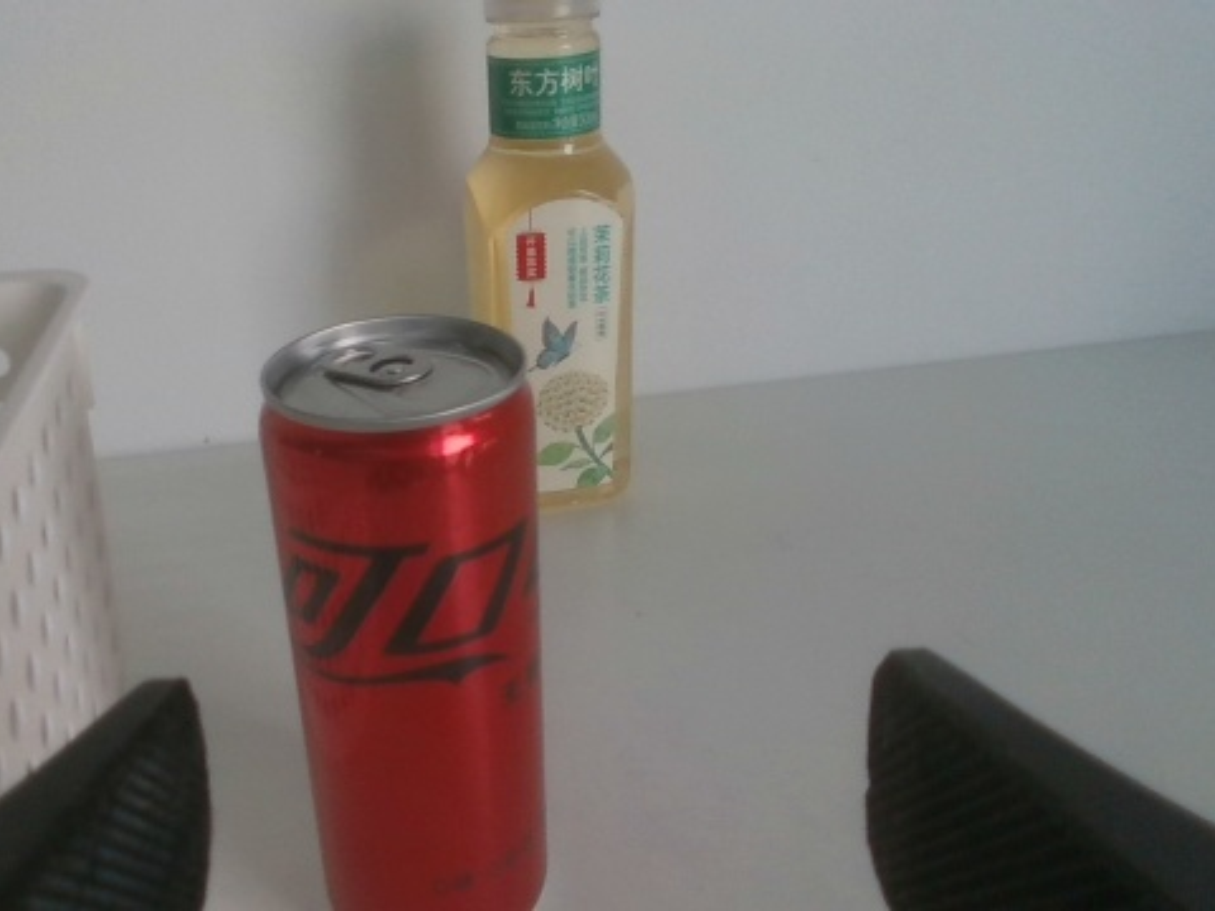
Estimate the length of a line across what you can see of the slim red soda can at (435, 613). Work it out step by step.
True size ≈ 5.4 cm
Edges: (287, 620), (537, 609)
Apparent size = sqrt((537 - 287)^2 + (620 - 609)^2) = 250 px
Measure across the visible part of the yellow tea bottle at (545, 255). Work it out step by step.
True size ≈ 6.1 cm
Edges: (469, 255), (631, 255)
Apparent size = 631 - 469 = 162 px
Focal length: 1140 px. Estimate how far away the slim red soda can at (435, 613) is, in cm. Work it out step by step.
Distance = focal length * true size / apparent size = 1140 * 5.4 / 250 = 24.6 cm
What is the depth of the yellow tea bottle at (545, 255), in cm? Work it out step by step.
Distance = focal length * true size / apparent size = 1140 * 6.1 / 162 = 42.9 cm
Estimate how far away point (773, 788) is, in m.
0.33
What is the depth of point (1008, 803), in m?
0.09
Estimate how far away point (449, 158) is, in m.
0.50
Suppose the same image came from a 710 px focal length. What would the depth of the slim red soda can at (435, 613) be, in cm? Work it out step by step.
Distance = focal length * true size / apparent size = 710 * 5.4 / 250 = 15.3 cm
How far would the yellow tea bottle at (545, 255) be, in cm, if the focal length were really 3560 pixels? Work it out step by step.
Distance = focal length * true size / apparent size = 3560 * 6.1 / 162 = 134.0 cm
